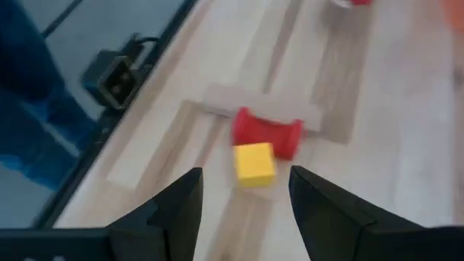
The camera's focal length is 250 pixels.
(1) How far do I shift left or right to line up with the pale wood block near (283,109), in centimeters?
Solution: Right 5.0 centimeters.
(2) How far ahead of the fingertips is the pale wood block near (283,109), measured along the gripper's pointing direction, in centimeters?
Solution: About 14.8 centimeters.
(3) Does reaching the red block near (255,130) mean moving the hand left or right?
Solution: Right.
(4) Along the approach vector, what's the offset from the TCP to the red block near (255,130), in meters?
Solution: About 0.127 meters.
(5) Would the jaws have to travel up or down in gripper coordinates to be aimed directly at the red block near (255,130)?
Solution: Down.
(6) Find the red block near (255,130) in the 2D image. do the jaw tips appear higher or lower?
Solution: Lower.
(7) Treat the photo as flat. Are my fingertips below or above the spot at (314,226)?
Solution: Above.
